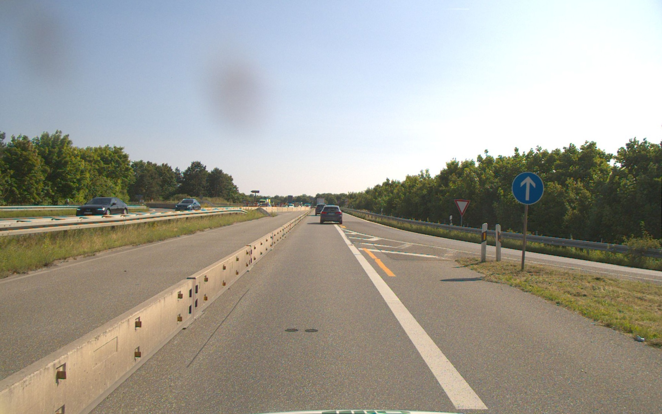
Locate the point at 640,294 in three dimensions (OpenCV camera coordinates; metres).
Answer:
(5.44, 1.55, 9.96)

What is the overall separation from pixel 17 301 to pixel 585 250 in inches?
870

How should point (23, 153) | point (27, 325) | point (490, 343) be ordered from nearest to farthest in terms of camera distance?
1. point (490, 343)
2. point (27, 325)
3. point (23, 153)

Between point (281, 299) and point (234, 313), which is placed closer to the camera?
point (234, 313)

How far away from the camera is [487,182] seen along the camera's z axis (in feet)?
133

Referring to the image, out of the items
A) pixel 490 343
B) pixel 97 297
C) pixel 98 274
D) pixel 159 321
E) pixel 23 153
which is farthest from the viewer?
pixel 23 153

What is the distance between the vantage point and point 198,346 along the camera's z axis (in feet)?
19.6

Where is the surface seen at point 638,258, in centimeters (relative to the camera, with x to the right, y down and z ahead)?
(1143, 199, 2106)

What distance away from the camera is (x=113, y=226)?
21.2m

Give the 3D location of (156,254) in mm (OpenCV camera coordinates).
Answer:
(-5264, 1411, 16291)

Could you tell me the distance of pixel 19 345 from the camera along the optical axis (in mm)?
5961

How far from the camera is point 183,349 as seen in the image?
593cm

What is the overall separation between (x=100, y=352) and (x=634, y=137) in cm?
3232

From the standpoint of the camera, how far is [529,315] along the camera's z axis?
7.93 meters

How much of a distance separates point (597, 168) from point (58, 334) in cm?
3414

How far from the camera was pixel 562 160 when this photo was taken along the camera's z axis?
3534 centimetres

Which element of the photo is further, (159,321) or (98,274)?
(98,274)

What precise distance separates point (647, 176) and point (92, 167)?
68.1 meters

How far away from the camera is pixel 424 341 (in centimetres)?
622

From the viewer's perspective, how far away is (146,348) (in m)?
5.28

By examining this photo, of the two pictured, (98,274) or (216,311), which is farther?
(98,274)

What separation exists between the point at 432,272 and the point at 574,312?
4.66 meters

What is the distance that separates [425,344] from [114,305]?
4.77 metres
